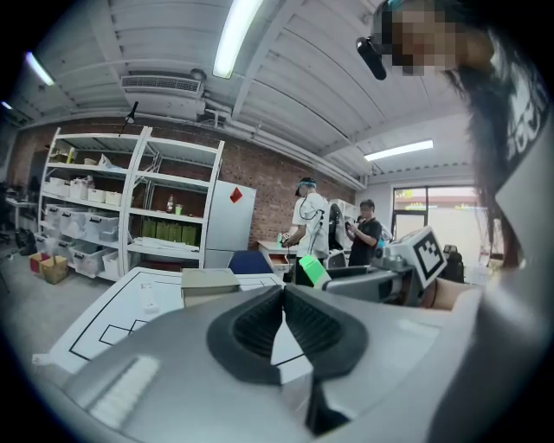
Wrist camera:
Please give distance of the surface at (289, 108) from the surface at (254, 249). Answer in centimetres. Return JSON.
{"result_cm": 240.9}
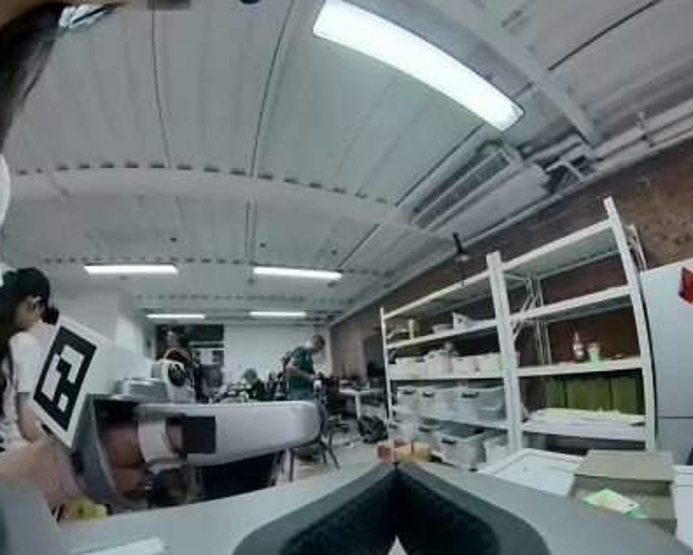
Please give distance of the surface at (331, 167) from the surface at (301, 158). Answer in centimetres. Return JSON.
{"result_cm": 27.0}
